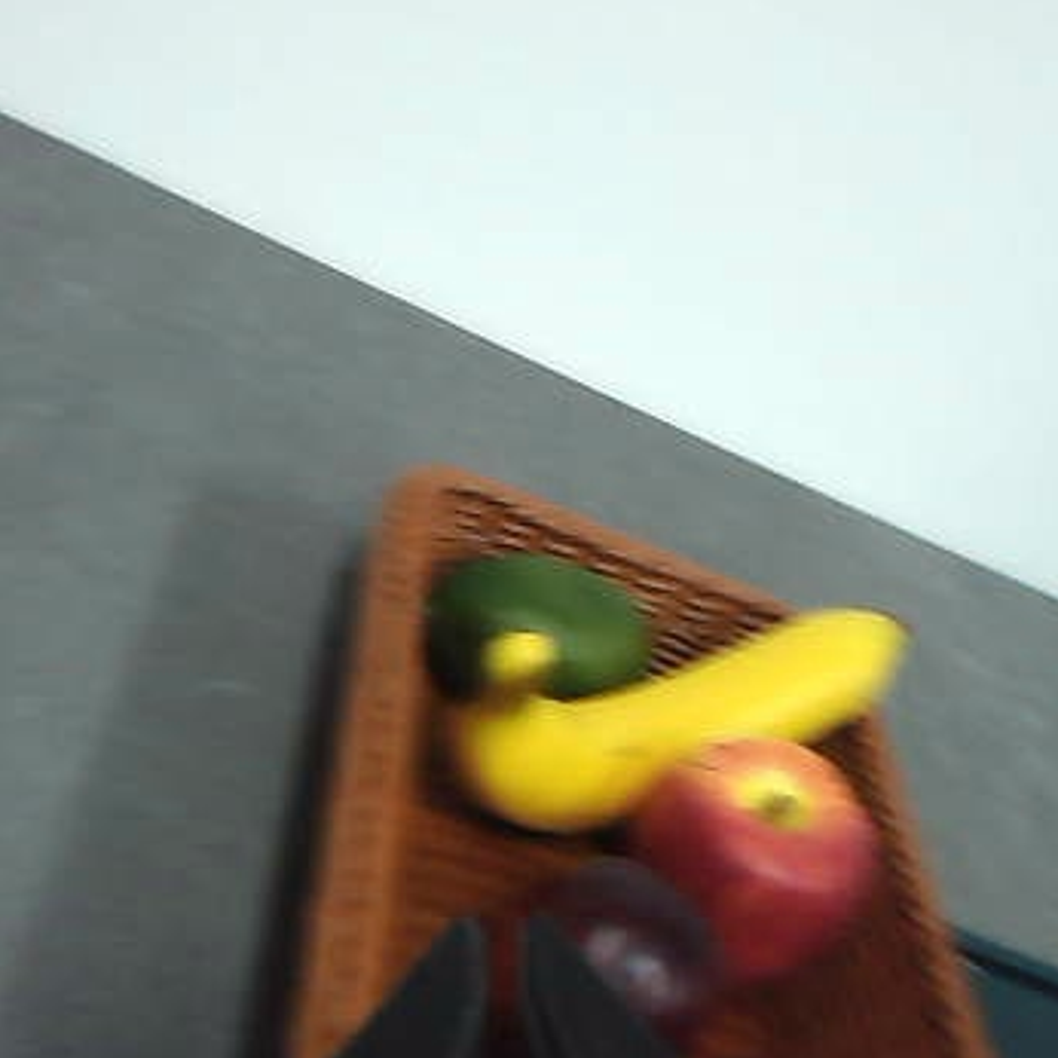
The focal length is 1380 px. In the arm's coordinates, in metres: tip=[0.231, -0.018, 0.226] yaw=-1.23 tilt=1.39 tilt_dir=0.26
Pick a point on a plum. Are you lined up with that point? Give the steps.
Plum: pixel (640, 940)
Going straight down, the gripper lands: below the picture
Offset right in the picture ≈ 0.095 m
Offset up in the picture ≈ 0.163 m
Picture right, in the arm's axes = (cos(yaw), sin(yaw)) = (cos(-1.23), sin(-1.23)) = (0.334, -0.942)
Picture up, in the arm's axes = (-sin(yaw), cos(yaw)) = (0.942, 0.334)
Move = offset right × picture right + offset up × picture up = 0.095 × (0.334, -0.942) + 0.163 × (0.942, 0.334) = (0.185, -0.035) m
Target = tip + move = (0.231, -0.018) + (0.185, -0.035) = (0.416, -0.053) m
Distance to move = √(0.185² + (-0.035)²) = 0.188 m
Lined up (within 0.02 m)? 0.188 ≥ 0.02, so no
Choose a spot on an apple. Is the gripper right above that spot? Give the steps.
Apple: pixel (762, 848)
Going straight down, the gripper lands: below the picture
Offset right in the picture ≈ 0.135 m
Offset up in the picture ≈ 0.211 m
Picture right, in the arm's axes = (cos(yaw), sin(yaw)) = (cos(-1.23), sin(-1.23)) = (0.334, -0.942)
Picture up, in the arm's axes = (-sin(yaw), cos(yaw)) = (0.942, 0.334)
Move = offset right × picture right + offset up × picture up = 0.135 × (0.334, -0.942) + 0.211 × (0.942, 0.334) = (0.244, -0.057) m
Target = tip + move = (0.231, -0.018) + (0.244, -0.057) = (0.475, -0.075) m
Distance to move = √(0.244² + (-0.057)²) = 0.251 m
Lined up (within 0.02 m)? 0.251 ≥ 0.02, so no
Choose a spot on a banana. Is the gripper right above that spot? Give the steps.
Banana: pixel (680, 720)
Going straight down, the gripper lands: below the picture
Offset right in the picture ≈ 0.122 m
Offset up in the picture ≈ 0.274 m
Picture right, in the arm's axes = (cos(yaw), sin(yaw)) = (cos(-1.23), sin(-1.23)) = (0.334, -0.942)
Picture up, in the arm's axes = (-sin(yaw), cos(yaw)) = (0.942, 0.334)
Move = offset right × picture right + offset up × picture up = 0.122 × (0.334, -0.942) + 0.274 × (0.942, 0.334) = (0.299, -0.023) m
Target = tip + move = (0.231, -0.018) + (0.299, -0.023) = (0.530, -0.041) m
Distance to move = √(0.299² + (-0.023)²) = 0.300 m
Lined up (within 0.02 m)? 0.300 ≥ 0.02, so no
